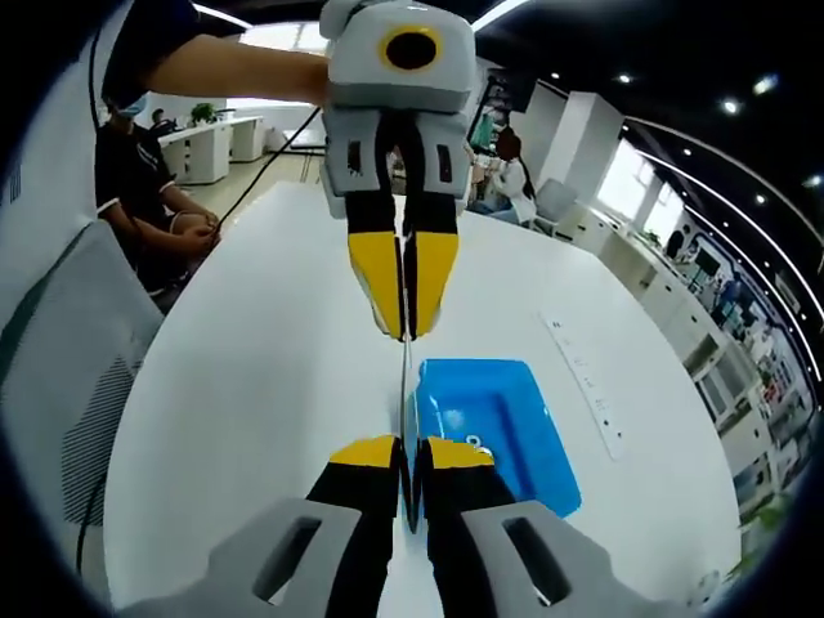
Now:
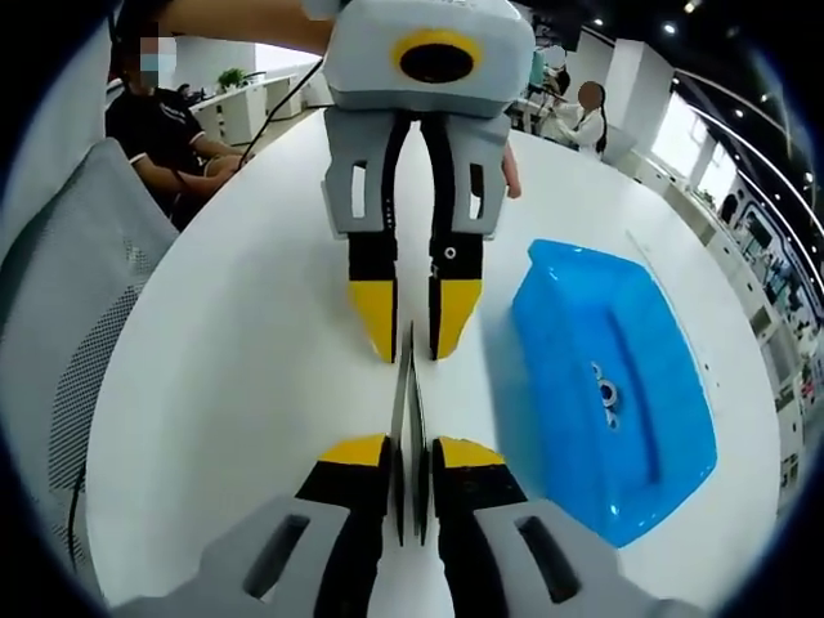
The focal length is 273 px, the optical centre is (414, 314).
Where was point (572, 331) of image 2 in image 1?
[437, 425]
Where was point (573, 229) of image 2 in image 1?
[481, 321]
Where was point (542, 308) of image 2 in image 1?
[426, 406]
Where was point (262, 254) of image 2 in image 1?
[238, 353]
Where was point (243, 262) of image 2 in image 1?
[225, 358]
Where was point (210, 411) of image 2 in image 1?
[218, 468]
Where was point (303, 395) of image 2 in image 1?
[279, 459]
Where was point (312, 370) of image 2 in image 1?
[283, 443]
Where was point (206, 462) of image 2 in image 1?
[218, 500]
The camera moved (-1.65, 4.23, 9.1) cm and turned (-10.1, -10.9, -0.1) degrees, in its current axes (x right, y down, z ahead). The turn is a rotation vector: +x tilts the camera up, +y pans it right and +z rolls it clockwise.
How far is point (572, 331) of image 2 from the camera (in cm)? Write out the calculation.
Match in image 1: (437, 425)
Lens distortion: too large to triangulate
Depth ≈ 11.0 cm
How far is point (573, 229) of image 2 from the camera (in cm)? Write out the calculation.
Match in image 1: (481, 321)
Lens distortion: too large to triangulate
Depth ≈ 26.6 cm
